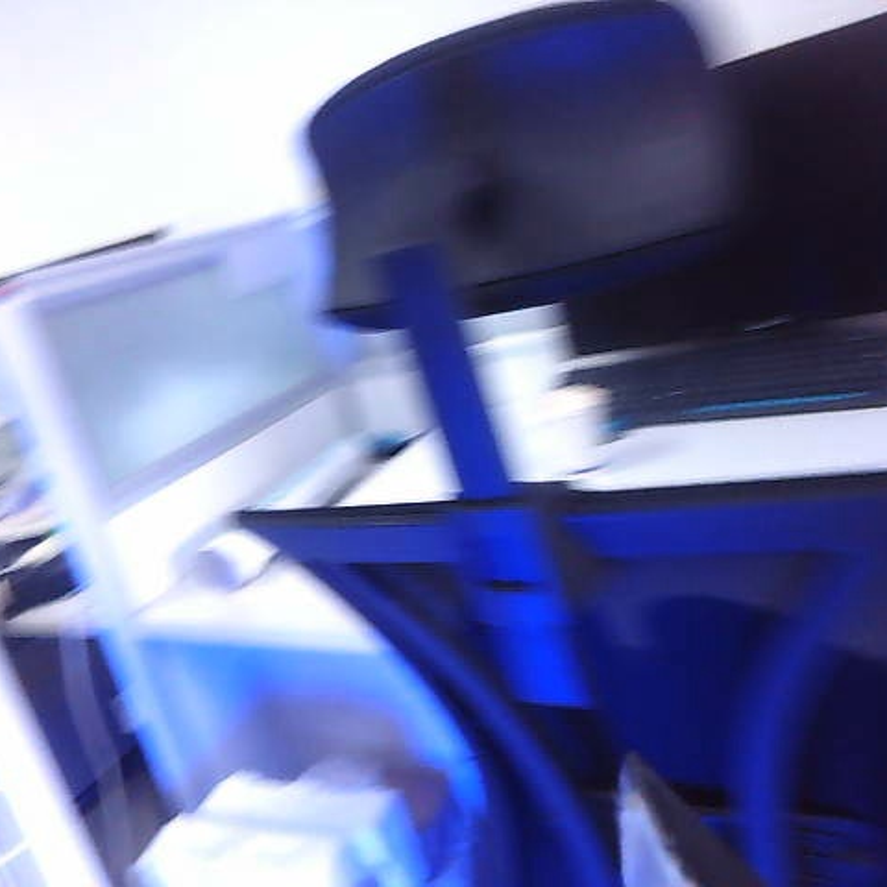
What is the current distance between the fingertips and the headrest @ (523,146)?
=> 375 mm.
